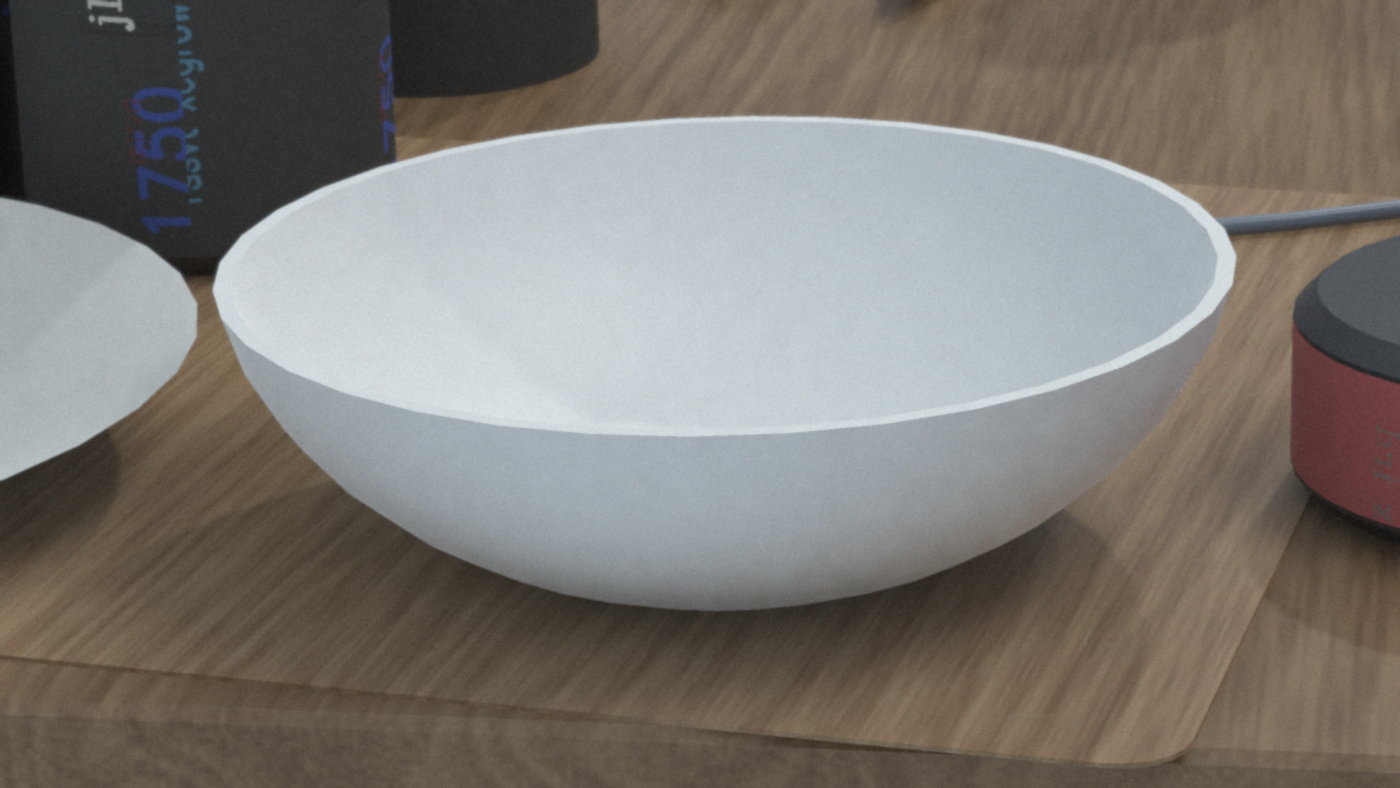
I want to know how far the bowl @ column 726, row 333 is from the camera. About 32.0 inches.
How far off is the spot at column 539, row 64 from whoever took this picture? About 40.4 inches.
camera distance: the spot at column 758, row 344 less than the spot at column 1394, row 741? No.
